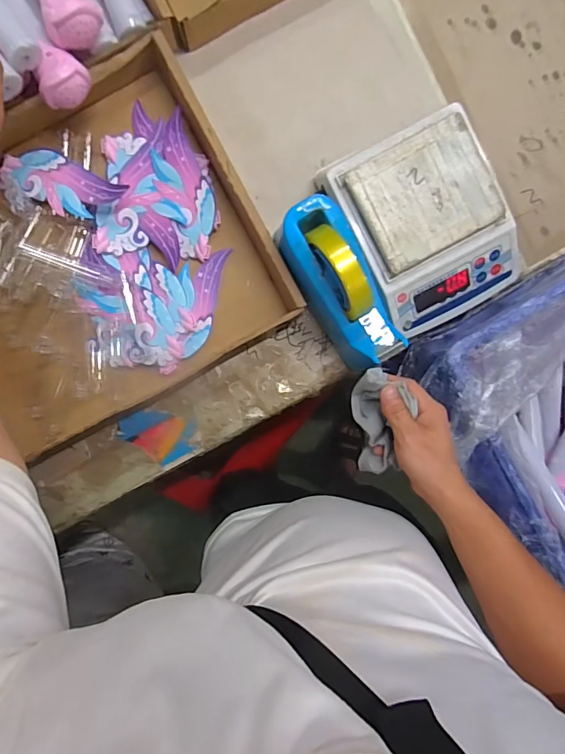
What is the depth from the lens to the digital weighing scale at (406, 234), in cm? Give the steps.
Edges: (384, 139), (472, 309)
True size parallel to the image plane: about 22.5 cm
Size in pixels = sqrt((472 - 384)^2 + (309 - 139)^2) = 191 px
Focal length: about 450 px
Depth = focal length * true size / size in pixels = 450 * 22.5 / 191 = 53.0 cm
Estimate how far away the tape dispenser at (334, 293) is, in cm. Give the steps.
Edges: (295, 204), (379, 365)
True size parallel to the image plane: about 20.8 cm
Size in pixels = sqrt((379 - 295)^2 + (365 - 204)^2) = 182 px
Depth = focal length * true size / size in pixels = 450 * 20.8 / 182 = 51.4 cm
